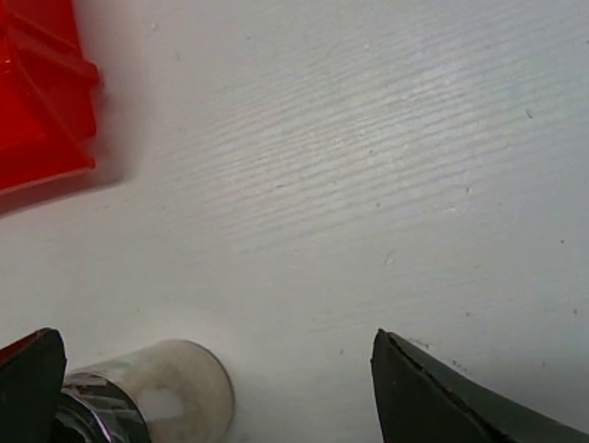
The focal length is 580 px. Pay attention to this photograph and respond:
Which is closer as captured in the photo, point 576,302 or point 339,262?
point 576,302

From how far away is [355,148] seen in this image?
0.943ft

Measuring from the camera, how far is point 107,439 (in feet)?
0.649

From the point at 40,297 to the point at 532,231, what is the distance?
270 millimetres

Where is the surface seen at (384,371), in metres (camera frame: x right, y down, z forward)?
(0.022, 0.036, 0.140)

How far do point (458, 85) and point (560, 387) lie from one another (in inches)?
5.58

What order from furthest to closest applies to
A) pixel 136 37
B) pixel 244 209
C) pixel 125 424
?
pixel 136 37
pixel 244 209
pixel 125 424

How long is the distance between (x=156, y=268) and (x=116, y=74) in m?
0.111

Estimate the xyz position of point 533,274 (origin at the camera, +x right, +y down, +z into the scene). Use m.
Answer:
(0.105, 0.024, 0.264)

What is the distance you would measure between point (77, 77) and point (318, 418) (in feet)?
0.712

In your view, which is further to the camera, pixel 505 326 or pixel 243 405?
pixel 243 405

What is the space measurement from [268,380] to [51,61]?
0.626ft

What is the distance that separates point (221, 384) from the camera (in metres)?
0.291

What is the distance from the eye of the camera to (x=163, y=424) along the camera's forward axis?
0.232 metres

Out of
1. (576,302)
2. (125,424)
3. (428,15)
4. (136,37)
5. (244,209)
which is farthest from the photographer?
(136,37)

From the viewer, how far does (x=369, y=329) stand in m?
0.282

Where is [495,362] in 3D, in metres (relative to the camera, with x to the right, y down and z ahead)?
(0.091, 0.064, 0.266)

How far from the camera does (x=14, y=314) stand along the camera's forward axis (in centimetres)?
34.0

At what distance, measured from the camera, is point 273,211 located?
297 millimetres

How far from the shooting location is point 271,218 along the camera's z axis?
0.975ft

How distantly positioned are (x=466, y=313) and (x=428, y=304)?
0.017m

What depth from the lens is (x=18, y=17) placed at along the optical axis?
0.854 feet

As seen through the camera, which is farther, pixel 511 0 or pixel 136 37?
pixel 136 37
